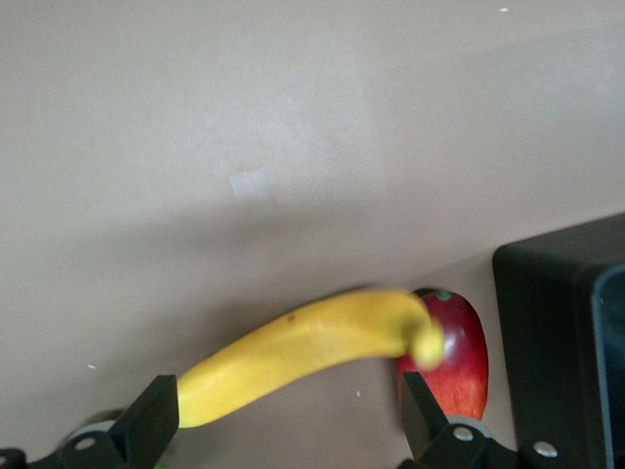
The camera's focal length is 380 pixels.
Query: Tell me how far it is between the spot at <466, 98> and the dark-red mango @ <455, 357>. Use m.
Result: About 0.180m.
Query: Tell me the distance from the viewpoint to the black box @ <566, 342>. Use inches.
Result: Maybe 8.8in.
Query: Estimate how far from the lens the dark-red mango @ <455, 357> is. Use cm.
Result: 24.0cm.
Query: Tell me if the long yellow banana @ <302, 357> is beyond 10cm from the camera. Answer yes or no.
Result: yes
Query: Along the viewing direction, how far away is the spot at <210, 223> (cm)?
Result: It's 25.7cm away.
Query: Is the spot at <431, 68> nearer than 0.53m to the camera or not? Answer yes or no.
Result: yes
